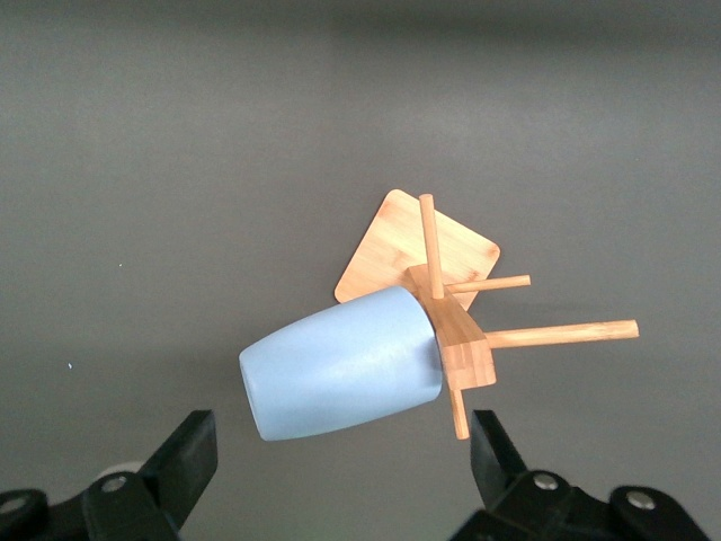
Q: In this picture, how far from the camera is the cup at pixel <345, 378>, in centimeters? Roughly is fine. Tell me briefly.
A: Somewhere near 25 centimeters.
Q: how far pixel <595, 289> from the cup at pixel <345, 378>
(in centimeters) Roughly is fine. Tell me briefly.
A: About 45 centimeters, straight-line.
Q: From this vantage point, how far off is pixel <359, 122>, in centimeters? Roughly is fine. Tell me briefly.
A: It's roughly 55 centimeters from the lens.
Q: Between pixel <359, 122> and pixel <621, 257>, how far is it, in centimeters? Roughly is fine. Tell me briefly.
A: Best guess: 38 centimeters.
